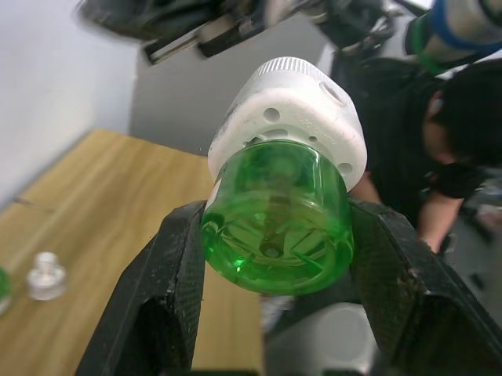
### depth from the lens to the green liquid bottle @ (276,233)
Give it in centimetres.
7.7

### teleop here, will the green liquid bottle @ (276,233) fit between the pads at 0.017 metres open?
no

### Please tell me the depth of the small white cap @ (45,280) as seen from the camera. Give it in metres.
0.259

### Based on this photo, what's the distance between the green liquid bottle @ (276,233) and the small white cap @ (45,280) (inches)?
10.4

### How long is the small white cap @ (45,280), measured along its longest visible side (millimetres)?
41

